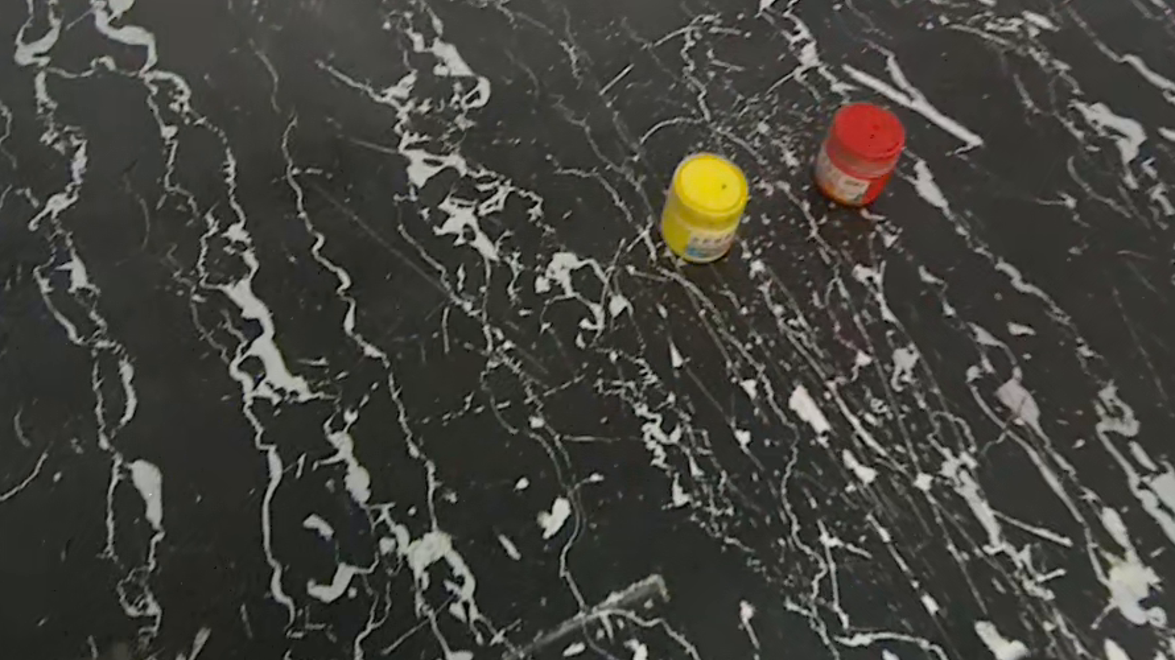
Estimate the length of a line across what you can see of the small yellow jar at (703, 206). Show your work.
Real size: about 4.4 cm
Opposite edges: (684, 257), (722, 157)
Apparent size = sqrt((722 - 684)^2 + (257 - 157)^2) = 107 px
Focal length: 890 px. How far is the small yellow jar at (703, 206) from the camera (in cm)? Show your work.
Distance = focal length * real size / apparent size = 890 * 4.4 / 107 = 36.6 cm
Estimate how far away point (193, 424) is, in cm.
33.5
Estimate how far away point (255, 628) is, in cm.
29.7
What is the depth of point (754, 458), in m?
0.34
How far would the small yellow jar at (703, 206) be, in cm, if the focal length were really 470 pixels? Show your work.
Distance = focal length * real size / apparent size = 470 * 4.4 / 107 = 19.3 cm
